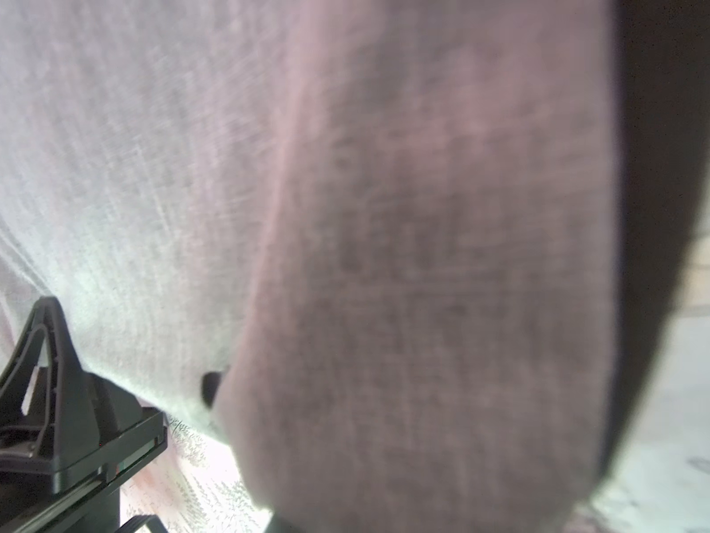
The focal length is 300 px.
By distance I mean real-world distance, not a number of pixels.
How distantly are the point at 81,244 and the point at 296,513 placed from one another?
0.355ft

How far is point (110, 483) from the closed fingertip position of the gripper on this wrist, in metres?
0.154

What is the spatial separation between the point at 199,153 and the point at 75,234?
0.246ft

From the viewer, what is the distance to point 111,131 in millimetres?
70

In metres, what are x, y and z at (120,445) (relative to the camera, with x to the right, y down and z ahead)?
(-0.135, 0.096, 0.157)

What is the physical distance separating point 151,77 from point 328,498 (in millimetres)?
96

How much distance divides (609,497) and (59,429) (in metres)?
0.203

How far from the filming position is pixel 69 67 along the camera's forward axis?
0.224 feet

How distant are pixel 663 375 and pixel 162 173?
0.121m

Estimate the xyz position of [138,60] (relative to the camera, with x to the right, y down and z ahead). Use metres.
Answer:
(-0.048, -0.042, 0.060)

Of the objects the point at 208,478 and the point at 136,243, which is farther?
the point at 208,478

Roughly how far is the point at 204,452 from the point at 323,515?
0.540ft

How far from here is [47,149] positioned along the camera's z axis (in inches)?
3.35

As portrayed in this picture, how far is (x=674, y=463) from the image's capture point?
0.074 m

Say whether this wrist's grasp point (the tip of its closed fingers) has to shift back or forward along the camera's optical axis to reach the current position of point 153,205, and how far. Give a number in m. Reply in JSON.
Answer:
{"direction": "back", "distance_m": 0.021}

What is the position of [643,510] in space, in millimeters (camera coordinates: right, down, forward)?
(68, 54, 79)

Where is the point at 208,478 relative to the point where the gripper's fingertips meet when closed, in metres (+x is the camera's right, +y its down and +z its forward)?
(-0.091, 0.084, 0.099)

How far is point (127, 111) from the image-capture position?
0.066 m

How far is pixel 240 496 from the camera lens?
180 mm

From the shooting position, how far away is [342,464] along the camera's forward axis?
0.072 m

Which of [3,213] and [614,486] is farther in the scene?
[3,213]

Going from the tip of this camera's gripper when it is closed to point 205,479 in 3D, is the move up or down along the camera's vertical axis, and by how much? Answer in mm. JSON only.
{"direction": "down", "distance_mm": 87}

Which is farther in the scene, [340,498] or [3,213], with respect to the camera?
[3,213]

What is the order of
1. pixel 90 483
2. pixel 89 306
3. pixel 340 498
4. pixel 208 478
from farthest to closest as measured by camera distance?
1. pixel 208 478
2. pixel 90 483
3. pixel 89 306
4. pixel 340 498

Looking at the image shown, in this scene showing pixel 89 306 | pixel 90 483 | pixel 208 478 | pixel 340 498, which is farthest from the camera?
pixel 208 478

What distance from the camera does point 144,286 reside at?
0.088 metres

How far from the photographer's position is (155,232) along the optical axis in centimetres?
7.7
